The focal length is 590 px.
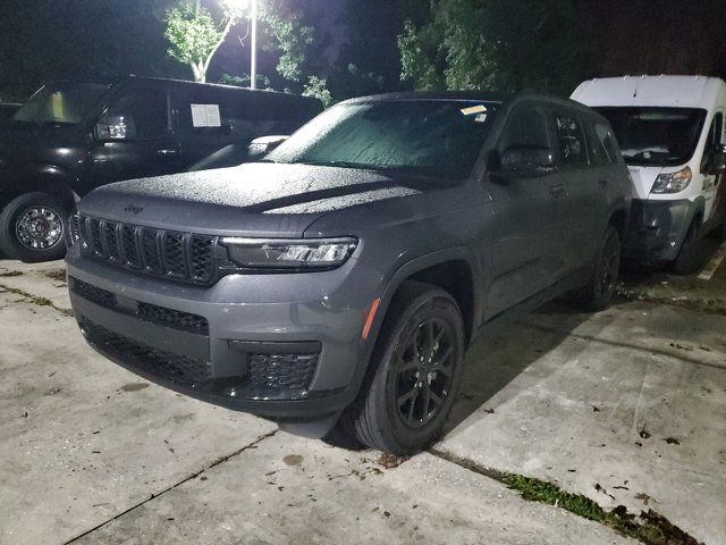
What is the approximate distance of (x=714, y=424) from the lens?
3.27 metres

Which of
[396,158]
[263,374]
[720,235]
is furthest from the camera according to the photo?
[720,235]

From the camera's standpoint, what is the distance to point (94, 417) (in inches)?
124

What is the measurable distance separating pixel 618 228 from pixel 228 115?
15.7 feet

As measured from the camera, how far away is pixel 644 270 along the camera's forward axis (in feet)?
23.3

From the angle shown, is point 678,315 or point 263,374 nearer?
point 263,374

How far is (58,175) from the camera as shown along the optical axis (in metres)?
6.25

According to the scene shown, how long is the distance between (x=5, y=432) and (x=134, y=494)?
95 cm

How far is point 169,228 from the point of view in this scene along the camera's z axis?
250 cm

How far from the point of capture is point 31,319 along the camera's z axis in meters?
4.59

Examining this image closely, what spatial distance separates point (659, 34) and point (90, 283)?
14684 mm

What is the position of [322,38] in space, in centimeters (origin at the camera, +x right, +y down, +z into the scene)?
(-301, -1748, 4431)

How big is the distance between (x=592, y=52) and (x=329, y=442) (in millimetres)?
14319

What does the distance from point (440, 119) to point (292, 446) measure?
6.81 feet

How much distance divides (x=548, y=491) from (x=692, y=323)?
324 cm

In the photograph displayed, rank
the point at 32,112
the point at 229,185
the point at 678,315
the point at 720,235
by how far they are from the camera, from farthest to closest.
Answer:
the point at 720,235 > the point at 32,112 > the point at 678,315 > the point at 229,185

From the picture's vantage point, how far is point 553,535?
2340 millimetres

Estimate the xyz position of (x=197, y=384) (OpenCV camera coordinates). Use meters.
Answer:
(-0.68, 0.46, 2.45)

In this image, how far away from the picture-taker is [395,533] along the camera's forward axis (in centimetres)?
234

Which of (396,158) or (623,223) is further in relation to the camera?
(623,223)

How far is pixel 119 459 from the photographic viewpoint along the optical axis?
9.12ft

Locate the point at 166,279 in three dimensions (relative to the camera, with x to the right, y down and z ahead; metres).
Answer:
(-0.84, 0.03, 2.52)

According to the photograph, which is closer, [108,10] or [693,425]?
[693,425]
